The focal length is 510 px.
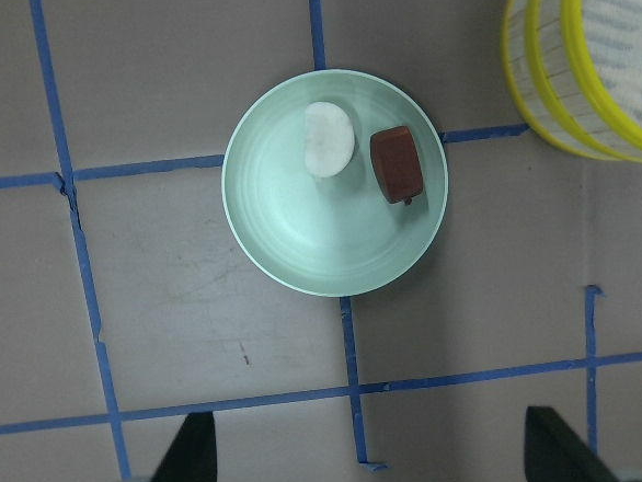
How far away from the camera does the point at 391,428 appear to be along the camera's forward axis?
1.708 feet

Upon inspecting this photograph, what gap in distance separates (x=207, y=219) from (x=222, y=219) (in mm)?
14

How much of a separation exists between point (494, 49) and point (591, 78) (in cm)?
12.3

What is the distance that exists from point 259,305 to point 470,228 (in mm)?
216

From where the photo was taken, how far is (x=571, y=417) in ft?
1.712

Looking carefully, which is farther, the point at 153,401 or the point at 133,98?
the point at 153,401

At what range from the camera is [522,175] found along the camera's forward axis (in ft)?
1.561

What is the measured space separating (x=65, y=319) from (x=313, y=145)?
0.294 m

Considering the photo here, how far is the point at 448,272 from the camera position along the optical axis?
0.492m

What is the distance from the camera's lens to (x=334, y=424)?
51.8 centimetres

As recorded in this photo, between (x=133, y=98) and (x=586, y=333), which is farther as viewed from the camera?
(x=586, y=333)

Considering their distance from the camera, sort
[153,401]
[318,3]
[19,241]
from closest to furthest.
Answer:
[318,3], [19,241], [153,401]

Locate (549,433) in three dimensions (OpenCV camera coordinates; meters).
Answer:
(0.059, 0.049, 0.130)

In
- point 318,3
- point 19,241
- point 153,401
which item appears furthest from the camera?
point 153,401

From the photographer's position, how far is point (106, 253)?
1.582 ft

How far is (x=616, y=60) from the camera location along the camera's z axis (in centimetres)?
36.5

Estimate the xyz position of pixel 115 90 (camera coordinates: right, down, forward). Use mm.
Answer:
(-183, -134, 455)

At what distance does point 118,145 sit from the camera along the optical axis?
1.523 ft

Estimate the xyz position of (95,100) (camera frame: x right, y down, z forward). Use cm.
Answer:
(-20.1, -12.6, 45.6)

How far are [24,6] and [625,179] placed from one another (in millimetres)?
565

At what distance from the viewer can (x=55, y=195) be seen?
47.1 centimetres

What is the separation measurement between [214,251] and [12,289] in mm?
196
